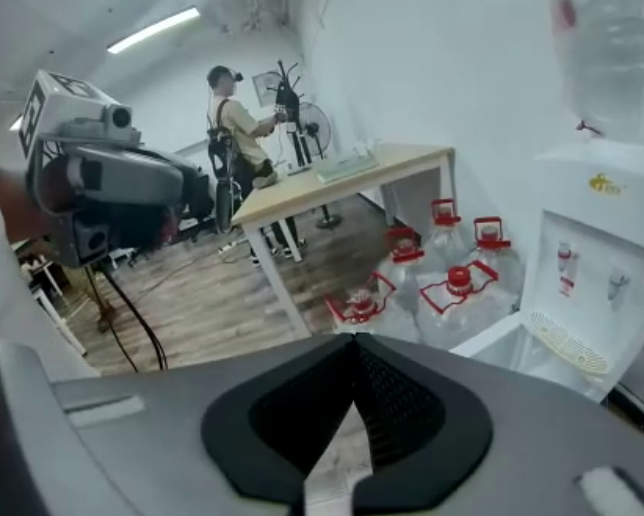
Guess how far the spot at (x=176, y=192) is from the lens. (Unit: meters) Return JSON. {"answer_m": 0.14}
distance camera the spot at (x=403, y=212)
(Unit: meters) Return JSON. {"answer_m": 1.77}
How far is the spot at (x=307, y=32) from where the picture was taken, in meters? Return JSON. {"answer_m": 2.29}
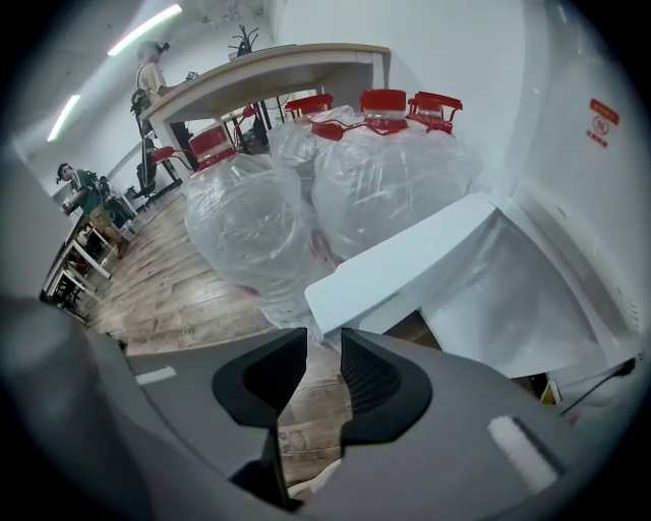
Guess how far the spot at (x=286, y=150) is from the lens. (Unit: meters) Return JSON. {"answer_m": 0.35}
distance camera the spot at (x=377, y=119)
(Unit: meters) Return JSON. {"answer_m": 0.17}
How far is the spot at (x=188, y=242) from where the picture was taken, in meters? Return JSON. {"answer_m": 0.86}
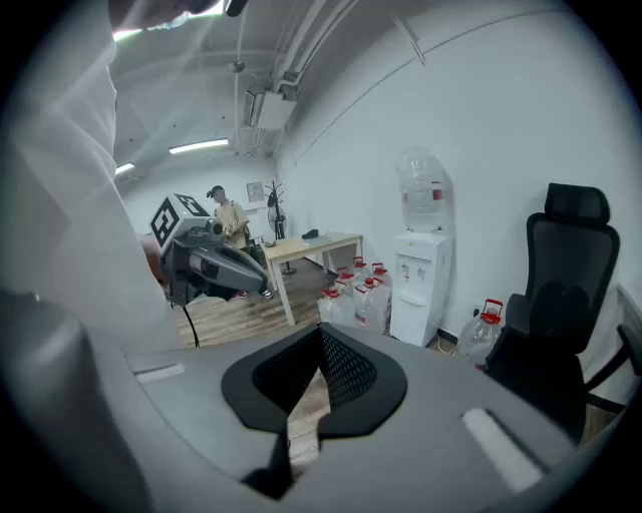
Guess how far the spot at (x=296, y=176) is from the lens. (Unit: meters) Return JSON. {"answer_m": 2.94}
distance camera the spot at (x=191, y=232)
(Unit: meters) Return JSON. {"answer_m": 0.18}
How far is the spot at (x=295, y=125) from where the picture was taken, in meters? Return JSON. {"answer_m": 2.47}
